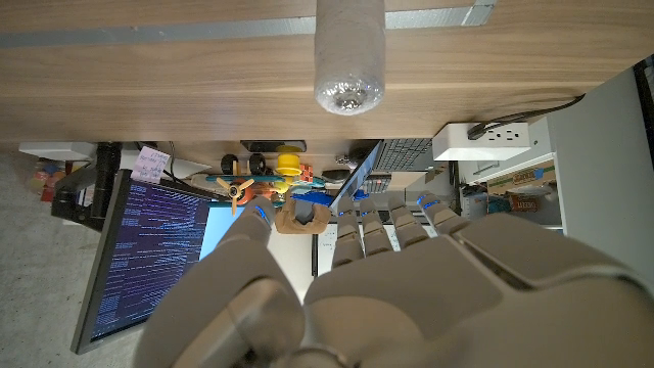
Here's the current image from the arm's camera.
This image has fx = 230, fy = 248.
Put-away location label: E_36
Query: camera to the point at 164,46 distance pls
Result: About 246 millimeters.
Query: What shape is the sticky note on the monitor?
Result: It is roughly square.
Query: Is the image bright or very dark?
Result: Fairly bright
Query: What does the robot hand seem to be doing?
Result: It seems to be reaching toward the items on a cluttered desk.
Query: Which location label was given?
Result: E_36
